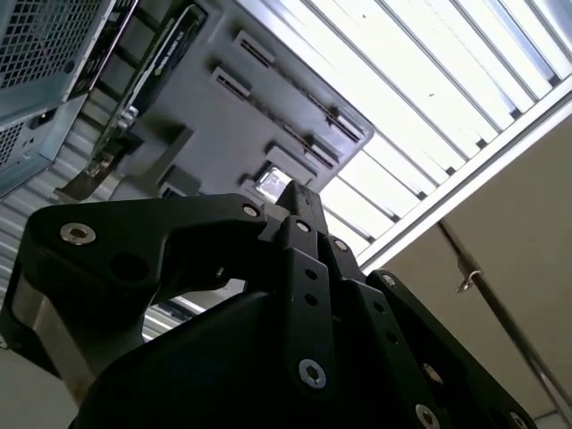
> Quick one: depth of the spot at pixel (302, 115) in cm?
approximately 34.3 cm
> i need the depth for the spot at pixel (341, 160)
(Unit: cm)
approximately 36.7 cm
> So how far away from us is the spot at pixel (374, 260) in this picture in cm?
approximately 44.7 cm
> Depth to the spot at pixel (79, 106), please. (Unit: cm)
approximately 34.0 cm
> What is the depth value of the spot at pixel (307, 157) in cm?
approximately 36.3 cm
